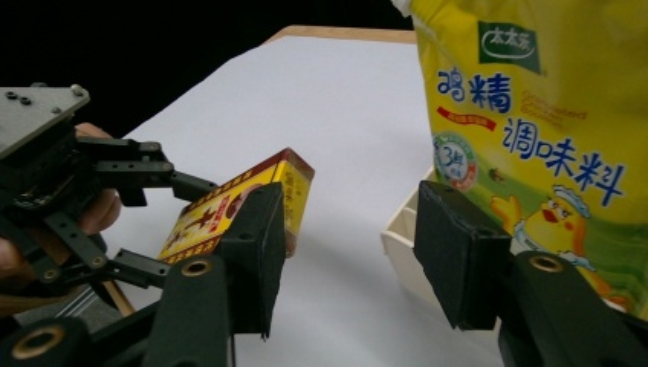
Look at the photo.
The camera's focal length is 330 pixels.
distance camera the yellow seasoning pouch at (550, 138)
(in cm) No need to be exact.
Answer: 15 cm
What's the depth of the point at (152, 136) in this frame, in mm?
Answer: 552 mm
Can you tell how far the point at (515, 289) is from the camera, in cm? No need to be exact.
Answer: 7 cm
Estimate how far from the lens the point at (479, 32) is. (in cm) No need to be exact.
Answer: 15 cm
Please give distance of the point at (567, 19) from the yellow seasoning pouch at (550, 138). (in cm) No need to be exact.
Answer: 6 cm
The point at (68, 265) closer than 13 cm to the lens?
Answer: no
